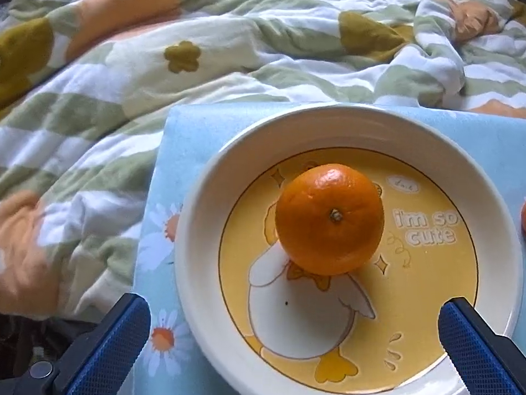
Is the orange seen at (330, 212) under 0.1m across? Return a boolean. Answer: True
Work out the camera-relative left/right, up/down and forward/back move that takes the orange seen at (330, 212) to the spot where the white plate seen at (265, 144) is. In m, please. Round it. Count left and up and forward as positive. Answer: [0.04, 0.04, 0.05]
